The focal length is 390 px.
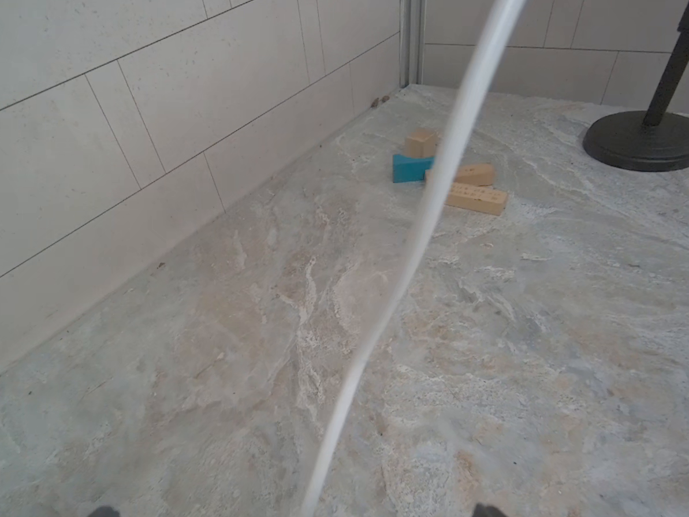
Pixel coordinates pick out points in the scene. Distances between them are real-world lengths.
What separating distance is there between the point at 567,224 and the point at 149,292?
444 millimetres

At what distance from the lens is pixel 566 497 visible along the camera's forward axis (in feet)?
0.786

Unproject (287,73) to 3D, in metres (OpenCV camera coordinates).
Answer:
(-0.085, -0.238, 0.560)

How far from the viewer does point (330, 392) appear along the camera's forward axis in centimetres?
30.2

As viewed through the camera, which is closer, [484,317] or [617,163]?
[484,317]

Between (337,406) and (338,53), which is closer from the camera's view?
(337,406)

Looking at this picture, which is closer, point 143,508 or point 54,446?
point 143,508

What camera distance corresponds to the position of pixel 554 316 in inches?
13.39

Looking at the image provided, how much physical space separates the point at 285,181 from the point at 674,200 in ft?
1.403

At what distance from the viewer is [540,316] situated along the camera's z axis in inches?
13.44

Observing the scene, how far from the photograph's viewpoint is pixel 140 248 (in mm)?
453

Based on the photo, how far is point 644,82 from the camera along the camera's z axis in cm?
61.8

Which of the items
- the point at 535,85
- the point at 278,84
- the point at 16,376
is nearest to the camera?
the point at 16,376

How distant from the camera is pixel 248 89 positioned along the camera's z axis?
520 millimetres

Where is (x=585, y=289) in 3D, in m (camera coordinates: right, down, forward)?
(0.203, 0.027, 0.360)

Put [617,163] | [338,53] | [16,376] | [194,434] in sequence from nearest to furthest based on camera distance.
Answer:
[194,434], [16,376], [617,163], [338,53]

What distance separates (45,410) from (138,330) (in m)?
0.102

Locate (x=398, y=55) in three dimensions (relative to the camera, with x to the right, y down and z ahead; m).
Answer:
(0.088, -0.333, 0.743)

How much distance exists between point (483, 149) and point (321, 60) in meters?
0.264

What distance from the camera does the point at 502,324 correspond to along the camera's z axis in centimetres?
33.8

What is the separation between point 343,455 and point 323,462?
0.050ft

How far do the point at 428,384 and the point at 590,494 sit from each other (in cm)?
11.1

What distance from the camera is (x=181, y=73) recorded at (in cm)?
44.5
